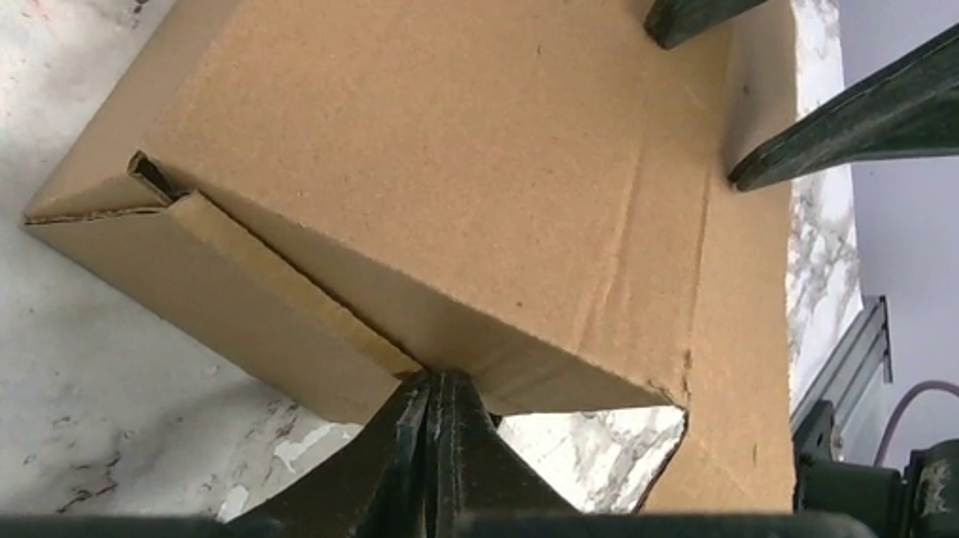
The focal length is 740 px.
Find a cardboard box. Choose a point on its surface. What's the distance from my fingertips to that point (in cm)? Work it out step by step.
Where the fingertips would meet: at (433, 389), depth ≈ 14.9 cm
Cardboard box: at (401, 144), depth ≈ 11.9 cm
Forward = object depth − fingertip depth = 11.9 − 14.9 = -3.0 cm
Right of the fingertips ≈ -0.4 cm
Down from the fingertips ≈ -4.3 cm
Straight-line distance = √(forward² + right² + down²) = √((-3.0)² + (-0.4)² + (-4.3)²) = 5.3 cm
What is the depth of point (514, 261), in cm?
12.0
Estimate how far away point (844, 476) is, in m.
0.478
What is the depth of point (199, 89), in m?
0.108
